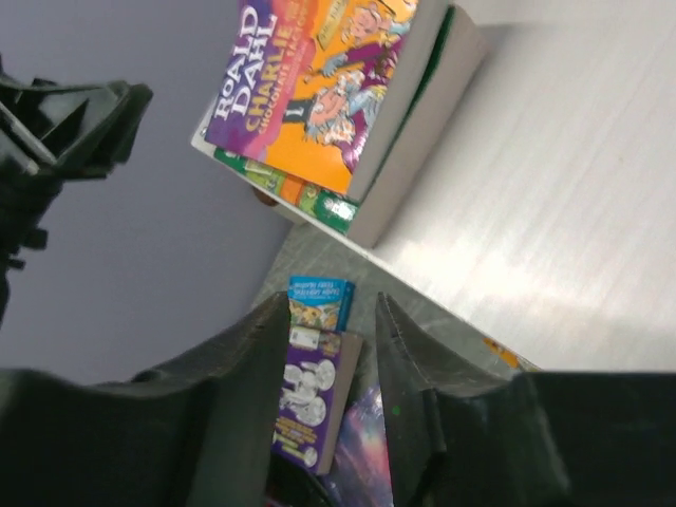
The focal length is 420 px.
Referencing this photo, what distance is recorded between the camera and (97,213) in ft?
2.209

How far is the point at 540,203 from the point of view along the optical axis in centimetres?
17.9

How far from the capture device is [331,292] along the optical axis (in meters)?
0.702

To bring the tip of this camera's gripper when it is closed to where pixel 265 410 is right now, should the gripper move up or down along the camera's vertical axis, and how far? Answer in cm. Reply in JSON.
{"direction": "down", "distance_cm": 2.8}

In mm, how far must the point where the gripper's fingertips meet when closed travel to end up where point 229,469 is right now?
71

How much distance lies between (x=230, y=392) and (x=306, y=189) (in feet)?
0.591

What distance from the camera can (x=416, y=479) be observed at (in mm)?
81

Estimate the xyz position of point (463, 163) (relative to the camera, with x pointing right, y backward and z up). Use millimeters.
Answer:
(60, -214, 45)

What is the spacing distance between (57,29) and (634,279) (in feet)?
2.407

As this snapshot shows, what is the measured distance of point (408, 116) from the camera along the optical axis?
215mm

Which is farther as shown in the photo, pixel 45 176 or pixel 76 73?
pixel 76 73

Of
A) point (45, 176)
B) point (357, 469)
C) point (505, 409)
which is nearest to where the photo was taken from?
point (505, 409)

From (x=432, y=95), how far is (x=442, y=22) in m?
0.035

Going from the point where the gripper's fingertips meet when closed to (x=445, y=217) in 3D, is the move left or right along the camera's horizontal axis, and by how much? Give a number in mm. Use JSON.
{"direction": "right", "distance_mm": 55}

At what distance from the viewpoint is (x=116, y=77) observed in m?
0.632

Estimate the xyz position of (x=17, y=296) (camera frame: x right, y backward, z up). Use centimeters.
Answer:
(-51.2, -63.9, -7.0)

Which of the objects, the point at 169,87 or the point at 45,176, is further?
the point at 169,87

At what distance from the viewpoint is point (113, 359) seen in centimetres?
76.4

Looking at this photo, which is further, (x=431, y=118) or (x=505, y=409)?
(x=431, y=118)

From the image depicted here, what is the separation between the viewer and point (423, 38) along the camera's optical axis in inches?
8.04

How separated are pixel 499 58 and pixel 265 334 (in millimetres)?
195

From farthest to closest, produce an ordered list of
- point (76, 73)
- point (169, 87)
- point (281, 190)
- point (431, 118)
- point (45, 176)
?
point (169, 87), point (76, 73), point (45, 176), point (281, 190), point (431, 118)

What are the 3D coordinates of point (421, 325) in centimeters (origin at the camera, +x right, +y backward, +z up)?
(10.9, -59.6, -10.7)

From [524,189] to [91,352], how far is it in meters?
0.795

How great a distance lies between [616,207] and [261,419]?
150 mm

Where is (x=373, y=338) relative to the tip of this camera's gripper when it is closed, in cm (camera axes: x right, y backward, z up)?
(4.8, -49.4, -11.7)

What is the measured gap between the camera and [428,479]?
72 mm
